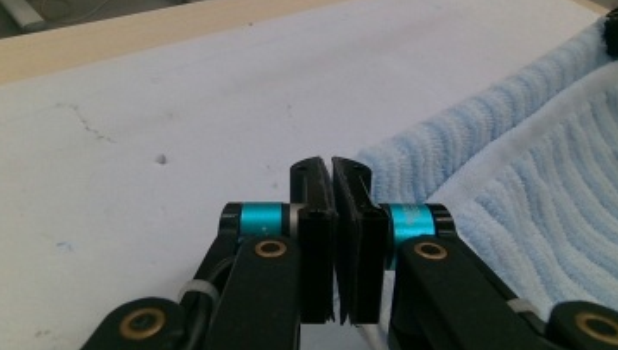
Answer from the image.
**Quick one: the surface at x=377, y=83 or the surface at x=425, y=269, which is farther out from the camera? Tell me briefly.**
My answer is the surface at x=377, y=83.

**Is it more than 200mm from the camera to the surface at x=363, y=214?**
no

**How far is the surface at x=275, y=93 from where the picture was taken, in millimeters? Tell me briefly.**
Around 238mm.

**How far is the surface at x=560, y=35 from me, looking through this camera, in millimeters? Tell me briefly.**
Looks like 385mm.

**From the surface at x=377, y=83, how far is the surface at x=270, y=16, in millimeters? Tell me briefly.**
About 111mm, straight-line.

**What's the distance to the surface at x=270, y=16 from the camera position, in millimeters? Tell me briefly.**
307mm, roughly.

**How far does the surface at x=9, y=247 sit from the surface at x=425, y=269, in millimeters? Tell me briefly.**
It comes to 162mm.

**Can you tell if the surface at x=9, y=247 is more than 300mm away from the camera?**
no

